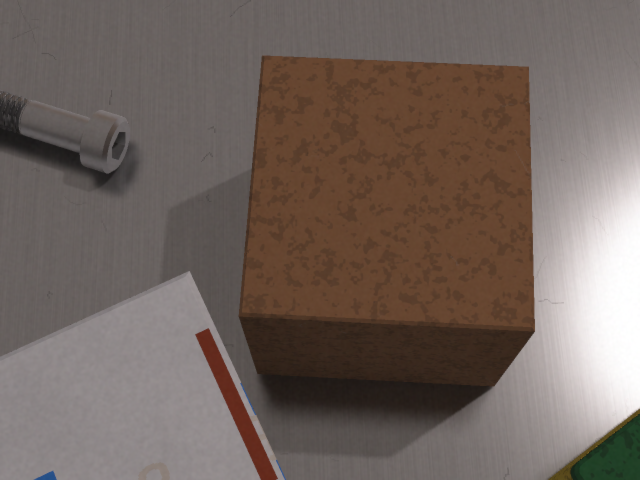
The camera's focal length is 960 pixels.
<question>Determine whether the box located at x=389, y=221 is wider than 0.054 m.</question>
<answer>Yes.</answer>
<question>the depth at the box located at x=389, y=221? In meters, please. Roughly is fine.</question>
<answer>Maybe 0.24 m.</answer>
